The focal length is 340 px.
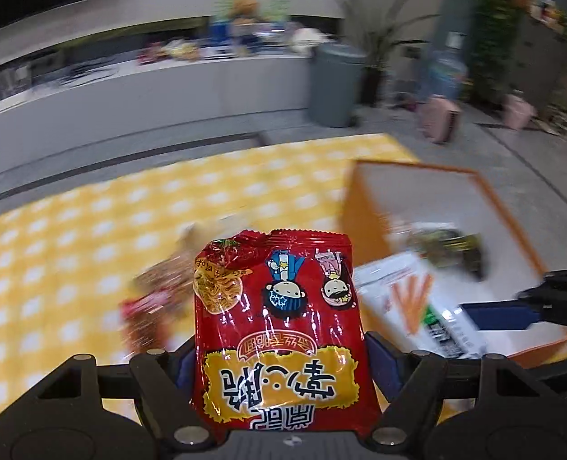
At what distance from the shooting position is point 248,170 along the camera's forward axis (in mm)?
570

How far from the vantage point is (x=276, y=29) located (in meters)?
1.496

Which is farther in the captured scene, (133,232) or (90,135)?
(90,135)

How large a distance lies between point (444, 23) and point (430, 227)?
2117 millimetres

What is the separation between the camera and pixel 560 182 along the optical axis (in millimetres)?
1652

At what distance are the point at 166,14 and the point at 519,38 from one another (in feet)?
7.510

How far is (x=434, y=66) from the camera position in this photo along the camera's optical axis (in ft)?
6.247

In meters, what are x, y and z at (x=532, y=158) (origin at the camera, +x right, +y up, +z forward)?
(1.679, 0.527, 1.799)

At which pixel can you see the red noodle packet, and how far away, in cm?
(277, 317), 12.4 cm

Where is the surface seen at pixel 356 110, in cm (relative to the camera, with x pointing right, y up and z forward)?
(41.0, 68.3, 179.8)

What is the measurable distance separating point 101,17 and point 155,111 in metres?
0.581

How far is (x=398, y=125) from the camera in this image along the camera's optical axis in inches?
68.59

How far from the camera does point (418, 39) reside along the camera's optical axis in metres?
1.865

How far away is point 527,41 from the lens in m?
1.706

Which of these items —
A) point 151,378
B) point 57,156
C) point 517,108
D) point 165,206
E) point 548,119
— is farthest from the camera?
point 548,119

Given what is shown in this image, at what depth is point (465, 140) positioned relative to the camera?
1.755 meters

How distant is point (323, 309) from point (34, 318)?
1.294 feet

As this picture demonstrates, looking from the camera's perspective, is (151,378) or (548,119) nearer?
(151,378)
